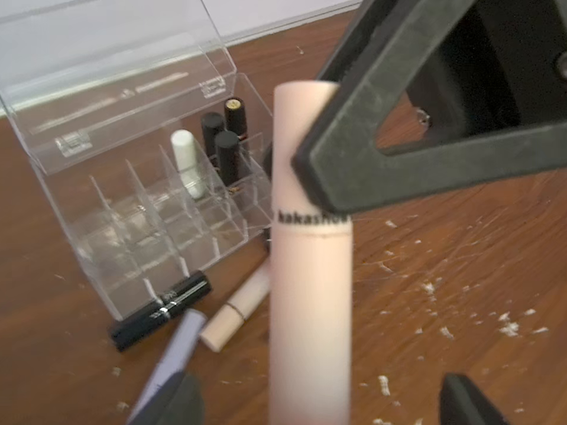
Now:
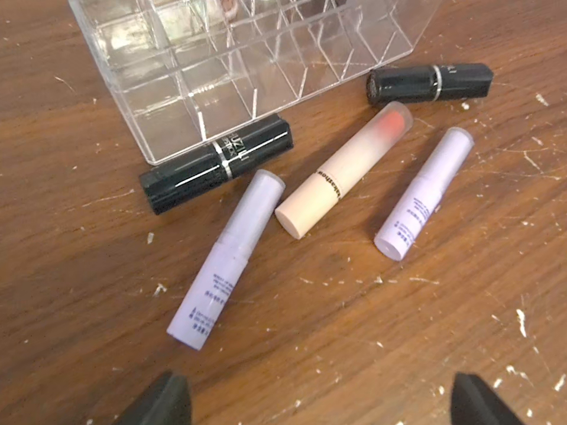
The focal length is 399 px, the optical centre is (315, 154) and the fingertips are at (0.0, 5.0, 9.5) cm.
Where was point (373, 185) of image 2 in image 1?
[271, 306]
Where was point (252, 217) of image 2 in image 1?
[183, 342]
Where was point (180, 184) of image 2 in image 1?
[135, 328]
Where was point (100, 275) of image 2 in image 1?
[82, 403]
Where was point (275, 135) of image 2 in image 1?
[197, 284]
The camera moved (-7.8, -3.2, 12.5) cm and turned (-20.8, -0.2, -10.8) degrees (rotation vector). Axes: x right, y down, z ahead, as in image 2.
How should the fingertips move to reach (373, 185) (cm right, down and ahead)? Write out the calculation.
Match in image 1: (271, 306)
Lens distortion: small
With the camera's turn undone = (271, 306) rotated by (20.8, 0.2, 10.8) degrees = (262, 145)
Parallax in x = 262 - 373 = -111 px
Pixels from centre = 262 - 315 = -53 px
Depth = (focal length * move right - pixels from centre * move ahead) / parallax = (399 * (-7.8) - (-53) * 12.5) / (-111) = (-3112.2 - (-662.5)) / (-111) = -2449.7 / (-111) = 22.1 cm
Right of the camera = (x - centre x) * depth / focal length = (373 - 315) * 22.1 / 399 = 3.2 cm
Down from the camera = (y - centre y) * depth / focal length = (185 - 154) * 22.1 / 399 = 1.7 cm
From the fingertips = (right, down, depth) - fingertips = (3.2, 1.7, 22.1) - (0.0, 5.0, 9.5) = (3.2, -3.3, 12.6) cm
If I closed now, would that point be between the fingertips? no
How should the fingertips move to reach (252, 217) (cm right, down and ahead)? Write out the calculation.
Match in image 1: (183, 342)
Lens distortion: small
With the camera's turn undone = (183, 342) rotated by (20.8, 0.2, 10.8) degrees = (178, 161)
Parallax in x = 178 - 252 = -74 px
Pixels from centre = 178 - 315 = -137 px
Depth = (focal length * move right - pixels from centre * move ahead) / parallax = (399 * (-7.8) - (-137) * 12.5) / (-74) = (-3112.2 - (-1712.5)) / (-74) = -1399.7 / (-74) = 18.9 cm
Right of the camera ~ -3.0 cm
Down from the camera ~ 2.8 cm
From the fingertips = (right, down, depth) - fingertips = (-3.0, 2.8, 18.9) - (0.0, 5.0, 9.5) = (-3.0, -2.2, 9.4) cm
If I closed now, would that point be between the fingertips? no
